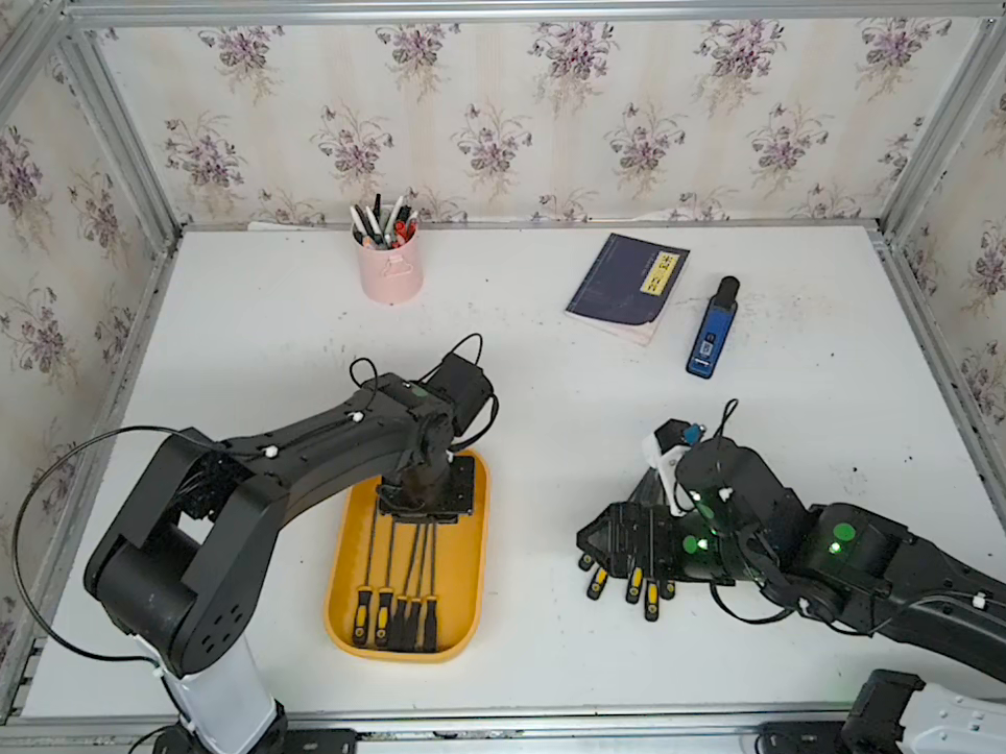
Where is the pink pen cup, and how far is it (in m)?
(398, 274), 1.068 m
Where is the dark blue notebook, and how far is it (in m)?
(625, 291), 1.131 m
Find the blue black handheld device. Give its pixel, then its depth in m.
(713, 334), 1.040 m
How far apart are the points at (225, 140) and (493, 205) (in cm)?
42.0
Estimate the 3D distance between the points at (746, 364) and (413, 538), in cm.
51.5
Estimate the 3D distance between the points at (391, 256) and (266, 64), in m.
0.315
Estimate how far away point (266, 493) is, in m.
0.477
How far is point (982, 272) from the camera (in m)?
1.074
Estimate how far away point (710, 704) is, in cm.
79.6
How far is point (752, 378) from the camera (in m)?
1.063
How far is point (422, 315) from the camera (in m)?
1.120
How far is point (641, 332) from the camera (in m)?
1.079
